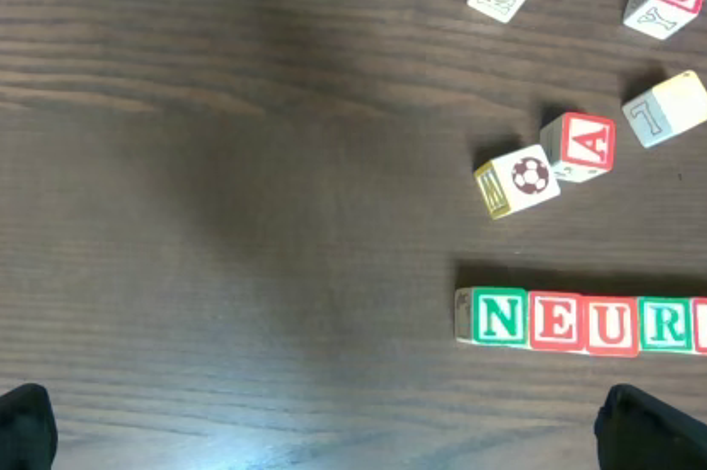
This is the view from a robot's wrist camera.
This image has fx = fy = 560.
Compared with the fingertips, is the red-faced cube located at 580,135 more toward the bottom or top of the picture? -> top
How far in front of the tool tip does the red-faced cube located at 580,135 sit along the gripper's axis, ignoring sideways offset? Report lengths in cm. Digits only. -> 22.5
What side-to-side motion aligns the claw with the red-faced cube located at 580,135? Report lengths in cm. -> 14.3 to the right
